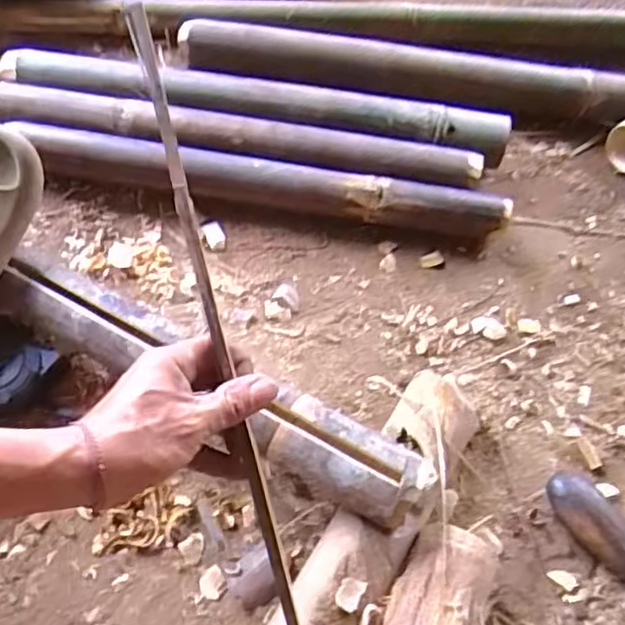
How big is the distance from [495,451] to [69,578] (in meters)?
0.398

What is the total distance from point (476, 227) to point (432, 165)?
8.4cm

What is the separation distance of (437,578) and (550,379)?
26.0cm

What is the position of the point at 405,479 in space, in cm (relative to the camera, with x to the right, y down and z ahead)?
(7.1, 12.8, 49.6)

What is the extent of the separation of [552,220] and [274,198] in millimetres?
331

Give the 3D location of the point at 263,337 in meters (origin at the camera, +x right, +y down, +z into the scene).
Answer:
(-0.050, 0.025, 0.651)

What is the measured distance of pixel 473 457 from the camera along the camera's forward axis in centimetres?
61.4

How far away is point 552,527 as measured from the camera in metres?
0.589

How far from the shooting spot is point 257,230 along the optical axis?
2.376ft

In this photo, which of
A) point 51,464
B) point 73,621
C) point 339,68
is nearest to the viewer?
point 51,464

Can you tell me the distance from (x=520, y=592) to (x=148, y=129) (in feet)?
1.947

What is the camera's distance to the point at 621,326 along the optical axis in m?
0.717

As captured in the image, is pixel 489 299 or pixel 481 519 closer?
pixel 481 519

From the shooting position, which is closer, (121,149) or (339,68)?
(121,149)

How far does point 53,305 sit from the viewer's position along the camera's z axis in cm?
56.3

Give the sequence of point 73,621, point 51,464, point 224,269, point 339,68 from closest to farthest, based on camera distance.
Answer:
point 51,464 → point 73,621 → point 224,269 → point 339,68

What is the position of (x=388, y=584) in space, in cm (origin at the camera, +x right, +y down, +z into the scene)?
(6.1, 21.9, 51.8)

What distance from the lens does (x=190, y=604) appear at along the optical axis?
521 millimetres

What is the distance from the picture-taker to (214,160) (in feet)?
2.320

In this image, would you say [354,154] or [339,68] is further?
[339,68]

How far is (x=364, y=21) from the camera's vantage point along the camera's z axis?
2.858 feet

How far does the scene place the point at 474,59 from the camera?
820 millimetres

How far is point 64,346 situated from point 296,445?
261 mm
